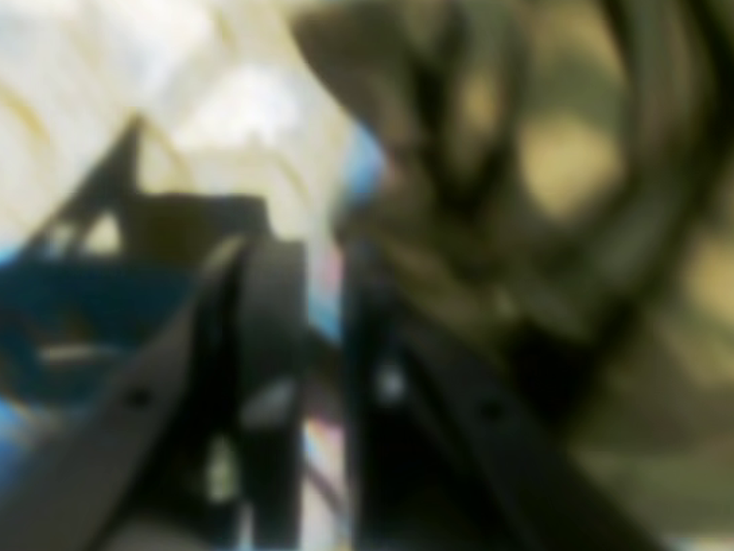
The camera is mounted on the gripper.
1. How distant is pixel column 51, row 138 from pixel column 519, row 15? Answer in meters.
roughly 0.087 m
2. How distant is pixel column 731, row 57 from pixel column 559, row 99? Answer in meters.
roughly 0.034 m
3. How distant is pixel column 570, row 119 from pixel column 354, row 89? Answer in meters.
roughly 0.040 m
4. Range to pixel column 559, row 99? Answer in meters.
Around 0.139 m.
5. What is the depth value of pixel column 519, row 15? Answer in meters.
Roughly 0.135 m from the viewpoint.
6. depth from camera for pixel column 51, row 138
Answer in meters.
0.134 m, roughly.
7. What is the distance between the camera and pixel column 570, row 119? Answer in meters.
Roughly 0.140 m from the viewpoint.
